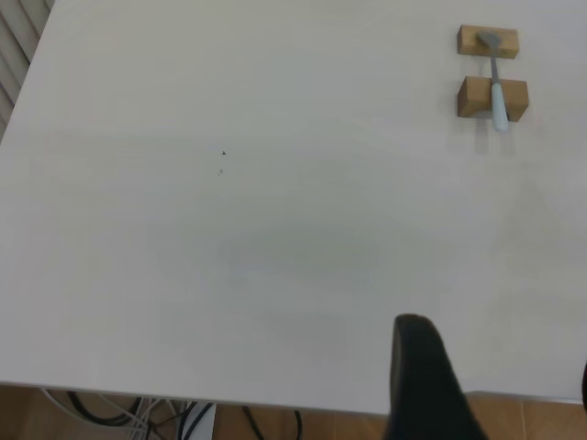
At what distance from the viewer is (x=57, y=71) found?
610mm

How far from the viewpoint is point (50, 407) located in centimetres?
137.5

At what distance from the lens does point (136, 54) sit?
62.4 cm

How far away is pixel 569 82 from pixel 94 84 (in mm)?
513

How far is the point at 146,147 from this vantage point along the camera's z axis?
0.567 meters

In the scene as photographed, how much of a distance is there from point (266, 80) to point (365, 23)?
0.471ft

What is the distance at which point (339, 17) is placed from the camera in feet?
2.166

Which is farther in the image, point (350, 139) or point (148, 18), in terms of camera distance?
point (148, 18)

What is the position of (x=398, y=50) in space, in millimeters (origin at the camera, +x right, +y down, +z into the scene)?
(112, -199, 638)

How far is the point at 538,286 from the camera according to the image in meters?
0.506

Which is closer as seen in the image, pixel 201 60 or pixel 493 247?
pixel 493 247

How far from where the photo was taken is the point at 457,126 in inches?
23.23

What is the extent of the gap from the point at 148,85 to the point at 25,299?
0.834 feet

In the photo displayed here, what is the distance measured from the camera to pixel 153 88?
60.3cm

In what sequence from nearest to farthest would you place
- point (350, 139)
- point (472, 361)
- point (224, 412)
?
point (472, 361) < point (350, 139) < point (224, 412)

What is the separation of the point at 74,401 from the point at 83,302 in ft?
3.347

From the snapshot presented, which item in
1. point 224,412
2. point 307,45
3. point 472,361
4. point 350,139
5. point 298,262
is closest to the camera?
point 472,361

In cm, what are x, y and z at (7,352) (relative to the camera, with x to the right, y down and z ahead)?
(-23.9, 10.3, 46.6)

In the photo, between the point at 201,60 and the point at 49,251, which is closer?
the point at 49,251

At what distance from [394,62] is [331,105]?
0.095 meters

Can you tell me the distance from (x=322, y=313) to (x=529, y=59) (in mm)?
386

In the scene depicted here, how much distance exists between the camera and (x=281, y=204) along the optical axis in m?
0.539

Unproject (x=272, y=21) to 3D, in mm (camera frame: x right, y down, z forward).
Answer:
(-31, -238, 655)
